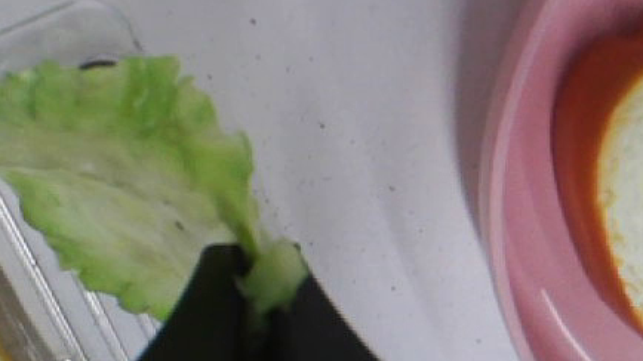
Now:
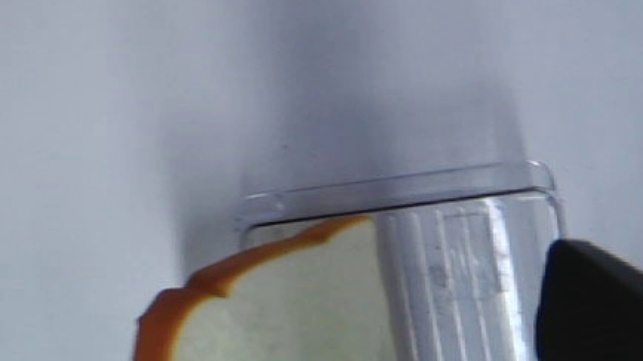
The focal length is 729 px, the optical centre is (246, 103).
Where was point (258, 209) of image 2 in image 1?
out of view
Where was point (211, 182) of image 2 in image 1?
out of view
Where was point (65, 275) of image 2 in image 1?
out of view
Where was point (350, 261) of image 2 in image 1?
out of view
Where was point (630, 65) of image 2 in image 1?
out of view
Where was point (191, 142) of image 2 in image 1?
out of view
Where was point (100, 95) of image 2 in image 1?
out of view
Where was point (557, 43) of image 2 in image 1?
out of view
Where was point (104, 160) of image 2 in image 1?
out of view
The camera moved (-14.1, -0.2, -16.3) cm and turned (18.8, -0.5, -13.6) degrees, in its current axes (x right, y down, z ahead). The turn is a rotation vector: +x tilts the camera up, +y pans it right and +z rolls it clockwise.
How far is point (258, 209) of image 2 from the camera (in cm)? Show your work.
Same point in image 1: out of view, so can't triangulate
Estimated depth ≈ 34.8 cm
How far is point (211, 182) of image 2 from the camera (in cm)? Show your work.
Same point in image 1: out of view, so can't triangulate
Estimated depth ≈ 34.9 cm
